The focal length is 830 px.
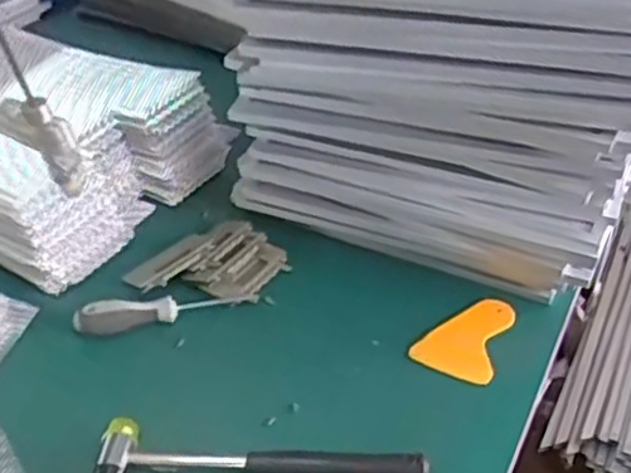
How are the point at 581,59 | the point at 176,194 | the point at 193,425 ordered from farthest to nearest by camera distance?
the point at 176,194
the point at 193,425
the point at 581,59

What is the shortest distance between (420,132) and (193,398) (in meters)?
0.290

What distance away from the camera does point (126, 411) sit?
0.657 meters

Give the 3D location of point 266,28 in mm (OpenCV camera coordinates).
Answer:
(-37, -159, 637)

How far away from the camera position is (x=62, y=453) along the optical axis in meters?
0.634

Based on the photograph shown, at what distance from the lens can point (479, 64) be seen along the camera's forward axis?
0.610 m

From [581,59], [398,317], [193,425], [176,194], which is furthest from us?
[176,194]

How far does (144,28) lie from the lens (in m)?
1.198

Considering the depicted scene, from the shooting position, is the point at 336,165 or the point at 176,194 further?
the point at 176,194

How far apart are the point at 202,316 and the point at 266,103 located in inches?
7.81

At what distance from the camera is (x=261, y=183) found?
0.802 meters

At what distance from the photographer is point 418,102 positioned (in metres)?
0.655

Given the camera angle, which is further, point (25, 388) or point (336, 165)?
point (336, 165)

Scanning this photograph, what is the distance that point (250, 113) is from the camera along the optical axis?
2.456ft

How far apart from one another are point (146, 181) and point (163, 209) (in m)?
0.033

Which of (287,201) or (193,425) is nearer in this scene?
(193,425)

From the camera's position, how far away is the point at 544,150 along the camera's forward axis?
0.647 metres

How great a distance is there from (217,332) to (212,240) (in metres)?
0.109

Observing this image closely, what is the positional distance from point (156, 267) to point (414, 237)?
0.243 metres

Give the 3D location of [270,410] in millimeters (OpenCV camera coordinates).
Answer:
(-37, 141, 664)

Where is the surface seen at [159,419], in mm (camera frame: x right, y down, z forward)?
(-125, 147, 661)

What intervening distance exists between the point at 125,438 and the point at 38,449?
7.4 centimetres

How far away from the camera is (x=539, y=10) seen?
559 mm
